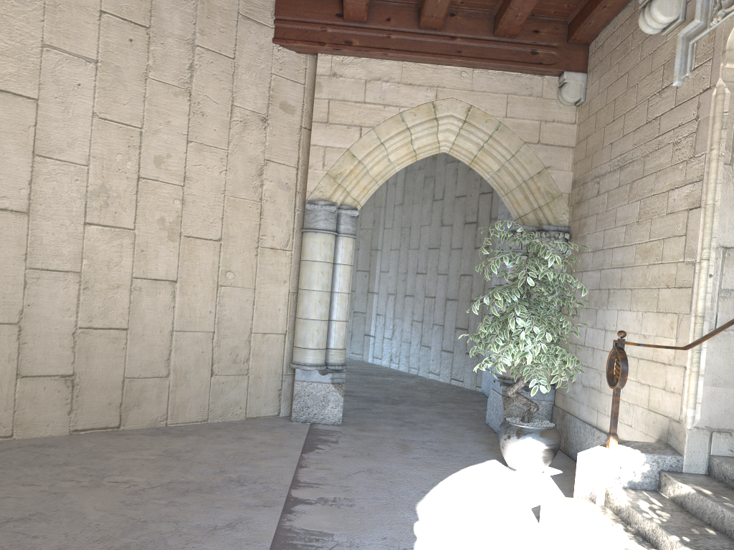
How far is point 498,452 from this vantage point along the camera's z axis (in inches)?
181

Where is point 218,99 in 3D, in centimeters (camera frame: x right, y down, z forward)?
(-108, -149, 463)

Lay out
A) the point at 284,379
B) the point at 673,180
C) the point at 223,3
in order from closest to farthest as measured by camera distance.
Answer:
the point at 673,180, the point at 223,3, the point at 284,379

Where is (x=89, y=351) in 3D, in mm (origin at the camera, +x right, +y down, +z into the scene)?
(-1797, 303, 4119)

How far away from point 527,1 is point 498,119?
95 centimetres

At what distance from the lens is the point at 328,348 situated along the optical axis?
17.0 feet

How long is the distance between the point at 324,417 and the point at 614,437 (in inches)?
94.6

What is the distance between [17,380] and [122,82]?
200 centimetres

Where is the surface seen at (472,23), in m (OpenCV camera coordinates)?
(0.82, -2.19, 4.95)

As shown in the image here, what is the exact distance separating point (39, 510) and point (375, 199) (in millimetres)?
7951

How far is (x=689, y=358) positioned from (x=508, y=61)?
112 inches

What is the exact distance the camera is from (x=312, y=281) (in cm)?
501

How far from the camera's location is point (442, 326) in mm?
8443

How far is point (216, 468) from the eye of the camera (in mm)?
3610

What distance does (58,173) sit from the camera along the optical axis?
12.8ft

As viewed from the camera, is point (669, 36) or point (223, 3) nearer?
point (669, 36)

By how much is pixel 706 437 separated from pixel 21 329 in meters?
3.86

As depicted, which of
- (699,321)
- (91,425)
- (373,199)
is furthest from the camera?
(373,199)

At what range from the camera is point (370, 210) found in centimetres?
1019

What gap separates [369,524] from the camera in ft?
9.59

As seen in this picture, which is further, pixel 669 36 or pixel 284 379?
pixel 284 379

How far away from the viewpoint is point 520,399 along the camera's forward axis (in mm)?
4110
